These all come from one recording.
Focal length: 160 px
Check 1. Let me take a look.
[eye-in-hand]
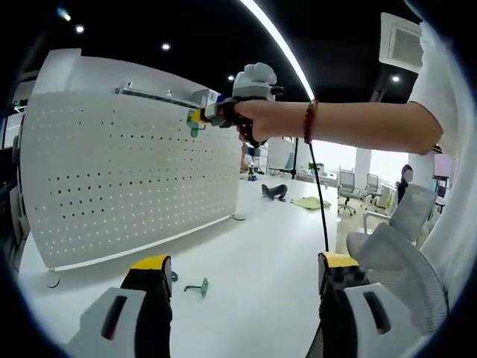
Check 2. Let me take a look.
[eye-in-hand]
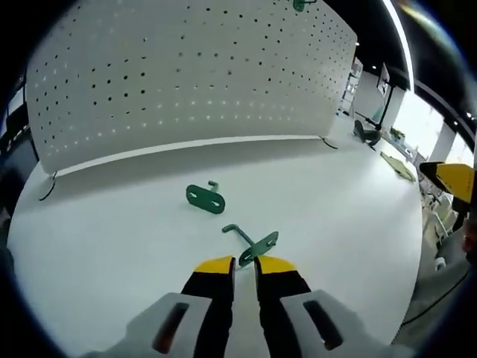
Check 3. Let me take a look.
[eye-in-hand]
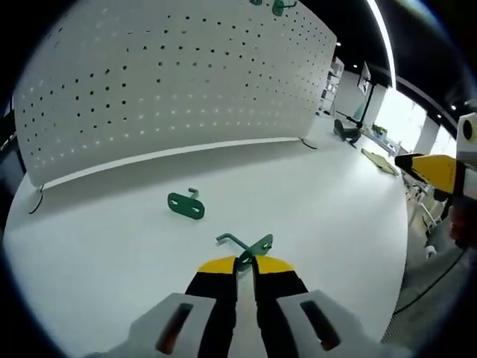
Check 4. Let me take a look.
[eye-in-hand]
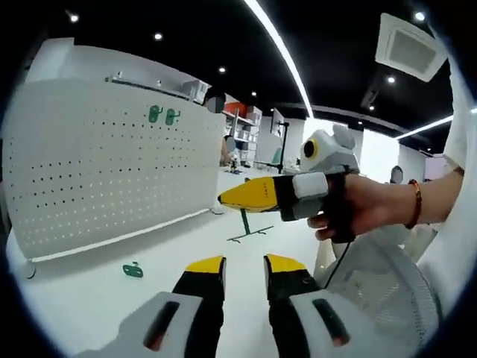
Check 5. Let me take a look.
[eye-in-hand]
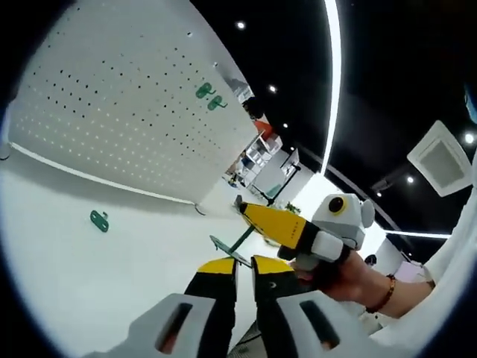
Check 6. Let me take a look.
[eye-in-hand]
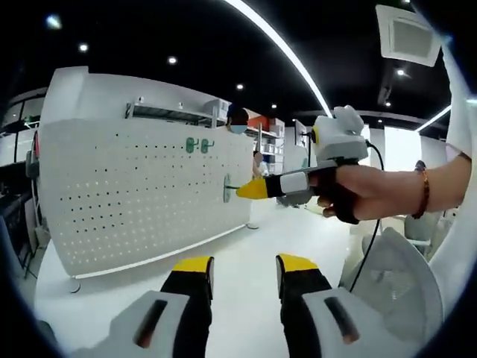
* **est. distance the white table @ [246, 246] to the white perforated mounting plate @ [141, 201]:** 13.7 inches
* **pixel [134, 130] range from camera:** 11.4 inches
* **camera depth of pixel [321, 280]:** 2.6 inches
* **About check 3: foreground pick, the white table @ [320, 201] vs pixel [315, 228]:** pixel [315, 228]
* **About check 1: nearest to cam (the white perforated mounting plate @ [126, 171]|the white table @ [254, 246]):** the white perforated mounting plate
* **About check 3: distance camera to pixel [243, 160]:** 11.1 inches
